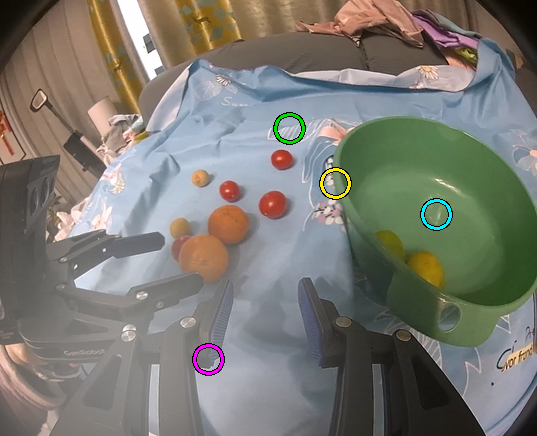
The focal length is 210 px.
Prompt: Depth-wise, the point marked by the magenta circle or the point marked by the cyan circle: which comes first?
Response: the point marked by the magenta circle

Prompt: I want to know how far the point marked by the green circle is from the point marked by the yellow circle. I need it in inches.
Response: 7.8 inches

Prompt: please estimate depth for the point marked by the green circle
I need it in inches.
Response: 11.1 inches

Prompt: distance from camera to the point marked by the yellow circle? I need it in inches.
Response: 4.9 inches

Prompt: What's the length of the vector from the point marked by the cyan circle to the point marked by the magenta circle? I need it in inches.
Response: 9.2 inches

